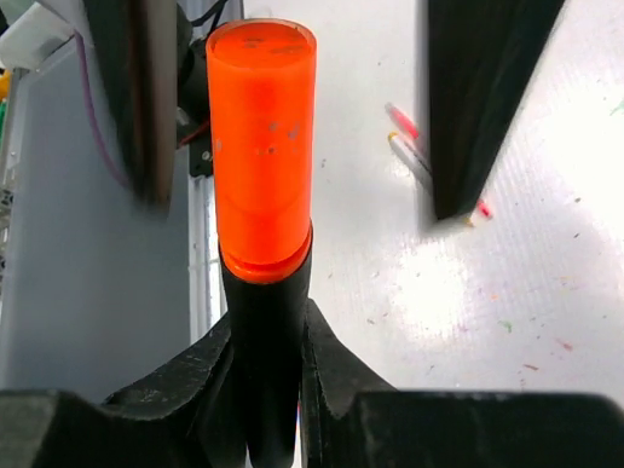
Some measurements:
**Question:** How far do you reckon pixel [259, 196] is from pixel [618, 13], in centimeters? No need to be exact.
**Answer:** Approx. 41 centimeters

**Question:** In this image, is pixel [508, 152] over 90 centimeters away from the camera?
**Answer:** Nope

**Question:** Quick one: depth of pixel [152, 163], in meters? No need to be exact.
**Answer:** Approx. 0.08 meters

